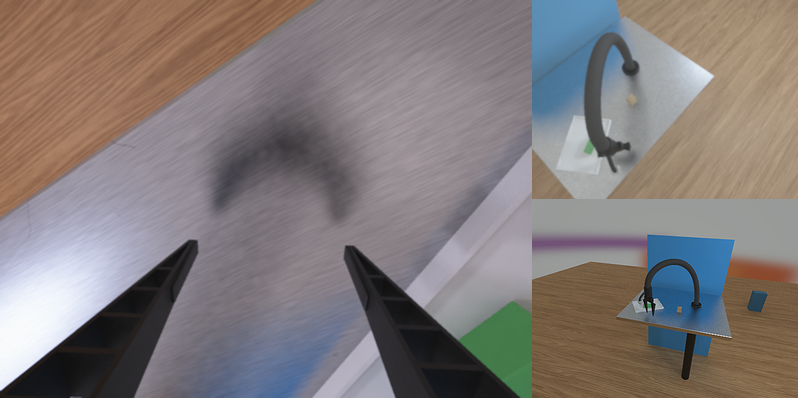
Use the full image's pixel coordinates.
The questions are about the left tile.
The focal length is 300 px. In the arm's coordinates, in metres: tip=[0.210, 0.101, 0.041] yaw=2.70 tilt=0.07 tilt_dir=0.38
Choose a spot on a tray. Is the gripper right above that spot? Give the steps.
Tray: pixel (469, 288)
Going straight down, the gripper lands at: (273, 228)
Offset right in the image ≈ 0.103 m
Offset up in the image ≈ -0.026 m
Image right, in the arm's axes = (cos(yaw), sin(yaw)) = (cos(2.70), sin(2.70)) = (-0.904, 0.427)
Image up, in the arm's axes = (-sin(yaw), cos(yaw)) = (-0.427, -0.904)
Move = offset right · image right + offset up · image up = 0.103 · (-0.904, 0.427) + (-0.026) · (-0.427, -0.904) = (-0.082, 0.067) m
New position = tip + move = (0.210, 0.101) + (-0.082, 0.067) = (0.128, 0.168) m
Distance to move = √((-0.082)² + 0.067²) = 0.106 m
Lined up (within 0.02 m)? 0.106 ≥ 0.02, so no
